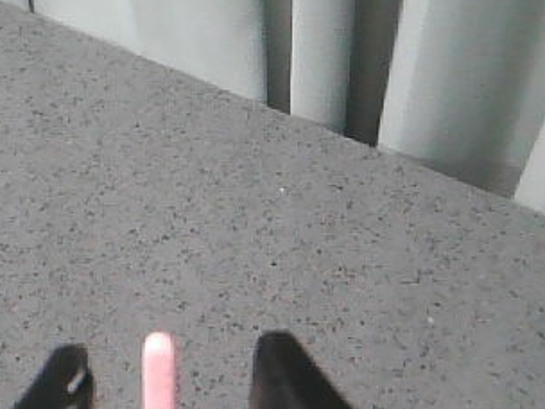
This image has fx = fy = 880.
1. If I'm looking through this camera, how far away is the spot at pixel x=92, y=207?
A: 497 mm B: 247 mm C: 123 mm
A
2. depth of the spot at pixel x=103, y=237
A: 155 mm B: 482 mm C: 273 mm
B
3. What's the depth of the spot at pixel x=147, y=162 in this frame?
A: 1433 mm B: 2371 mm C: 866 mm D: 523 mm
D
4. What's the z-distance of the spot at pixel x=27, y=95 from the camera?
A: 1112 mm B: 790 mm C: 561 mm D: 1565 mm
C
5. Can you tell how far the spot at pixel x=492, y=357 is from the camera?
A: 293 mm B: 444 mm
B
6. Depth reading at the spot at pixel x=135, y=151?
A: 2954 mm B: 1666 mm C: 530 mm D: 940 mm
C
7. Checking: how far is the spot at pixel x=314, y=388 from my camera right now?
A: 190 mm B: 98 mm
B
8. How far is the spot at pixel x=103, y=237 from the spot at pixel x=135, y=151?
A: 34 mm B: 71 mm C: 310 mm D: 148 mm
B
